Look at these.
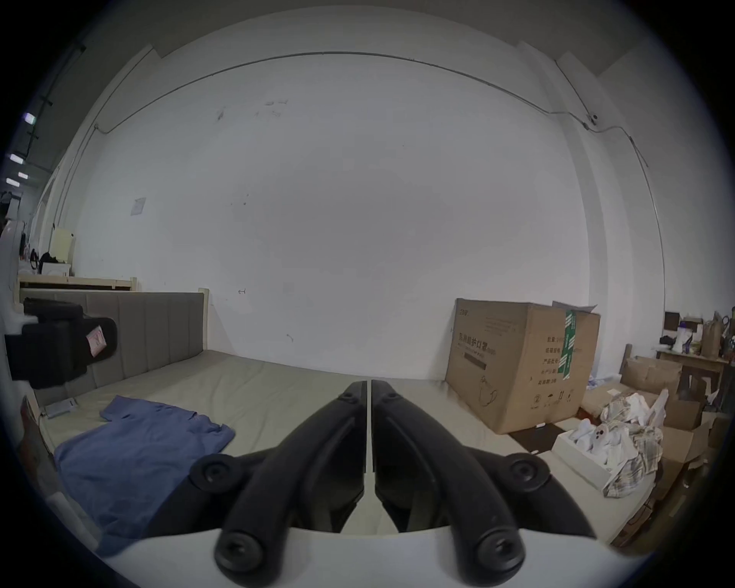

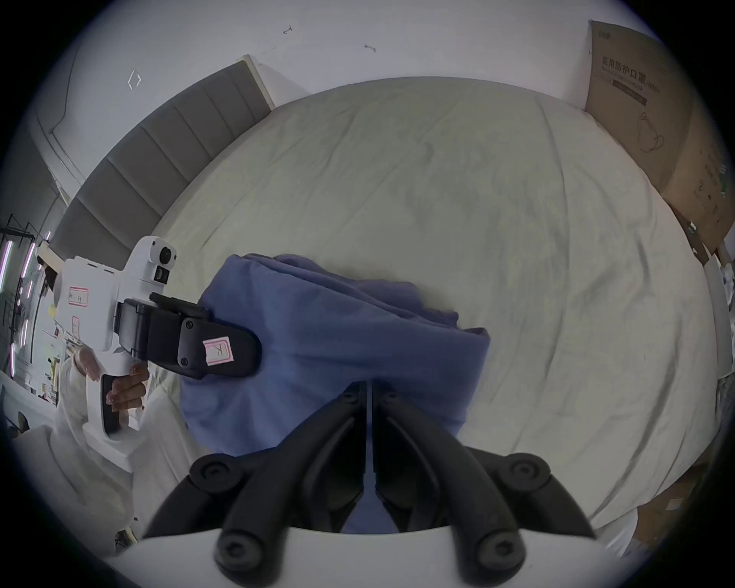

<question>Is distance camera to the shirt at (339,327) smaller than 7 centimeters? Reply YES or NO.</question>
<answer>NO.</answer>
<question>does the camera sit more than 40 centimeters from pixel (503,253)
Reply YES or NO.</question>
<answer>NO.</answer>
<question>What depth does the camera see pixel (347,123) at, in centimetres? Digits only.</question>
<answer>36.7</answer>
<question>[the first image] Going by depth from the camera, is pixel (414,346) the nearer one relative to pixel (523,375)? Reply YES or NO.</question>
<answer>NO.</answer>
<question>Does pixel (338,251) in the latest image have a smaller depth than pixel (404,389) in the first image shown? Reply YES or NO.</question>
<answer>YES.</answer>
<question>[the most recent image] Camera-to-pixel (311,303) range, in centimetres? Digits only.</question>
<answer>13.4</answer>
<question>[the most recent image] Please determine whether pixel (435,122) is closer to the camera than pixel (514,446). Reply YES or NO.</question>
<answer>NO.</answer>
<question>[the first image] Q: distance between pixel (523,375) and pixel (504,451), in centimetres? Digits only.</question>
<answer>27.0</answer>
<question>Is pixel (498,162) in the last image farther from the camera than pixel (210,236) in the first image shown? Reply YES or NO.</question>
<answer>NO.</answer>
